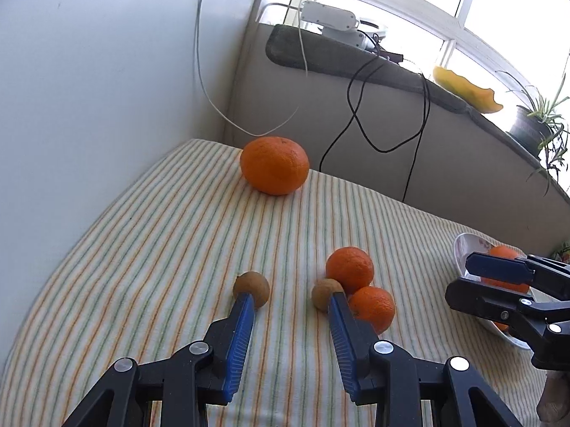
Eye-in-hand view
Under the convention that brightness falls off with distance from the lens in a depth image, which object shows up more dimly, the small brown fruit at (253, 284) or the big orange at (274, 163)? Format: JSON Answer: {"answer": "the big orange"}
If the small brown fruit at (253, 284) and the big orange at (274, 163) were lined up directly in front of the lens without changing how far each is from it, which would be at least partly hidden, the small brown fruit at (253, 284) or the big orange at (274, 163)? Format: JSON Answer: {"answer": "the big orange"}
